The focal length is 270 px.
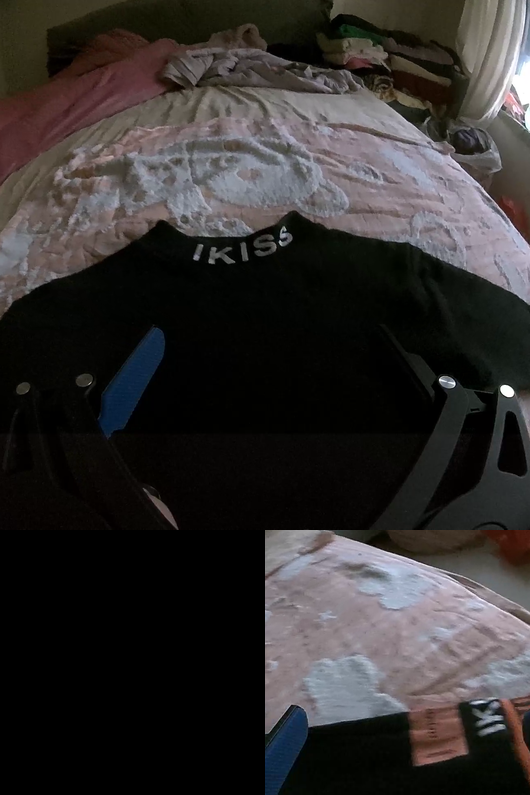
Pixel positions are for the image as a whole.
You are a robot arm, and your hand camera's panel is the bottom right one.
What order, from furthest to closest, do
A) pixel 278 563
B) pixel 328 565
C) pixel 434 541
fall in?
pixel 434 541 → pixel 278 563 → pixel 328 565

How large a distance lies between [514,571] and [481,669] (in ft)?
3.496

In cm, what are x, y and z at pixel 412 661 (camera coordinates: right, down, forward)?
(1.5, 0.0, 26.1)

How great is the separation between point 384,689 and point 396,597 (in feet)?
0.482

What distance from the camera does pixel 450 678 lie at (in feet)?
0.790

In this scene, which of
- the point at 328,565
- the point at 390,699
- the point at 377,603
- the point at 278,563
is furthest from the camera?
the point at 278,563

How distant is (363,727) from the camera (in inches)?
8.77

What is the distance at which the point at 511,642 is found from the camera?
250 mm

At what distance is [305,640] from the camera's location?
1.077 ft

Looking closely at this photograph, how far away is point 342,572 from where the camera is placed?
429 mm

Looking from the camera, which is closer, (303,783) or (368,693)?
(303,783)

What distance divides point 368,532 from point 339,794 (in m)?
1.528

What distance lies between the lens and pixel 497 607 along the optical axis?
0.292 meters

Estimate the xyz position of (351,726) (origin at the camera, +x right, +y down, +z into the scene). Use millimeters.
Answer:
(-41, 56, 225)

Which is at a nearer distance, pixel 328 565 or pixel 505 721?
pixel 505 721

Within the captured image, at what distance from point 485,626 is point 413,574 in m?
0.158

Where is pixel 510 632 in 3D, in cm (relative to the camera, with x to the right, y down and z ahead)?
(11.8, -3.0, 25.9)

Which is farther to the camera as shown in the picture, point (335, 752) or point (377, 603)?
point (377, 603)

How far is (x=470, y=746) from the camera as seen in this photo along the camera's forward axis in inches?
7.41

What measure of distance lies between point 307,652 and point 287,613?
0.118 m

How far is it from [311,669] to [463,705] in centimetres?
17.0

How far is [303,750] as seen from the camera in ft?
0.714

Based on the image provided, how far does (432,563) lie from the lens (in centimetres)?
125.5
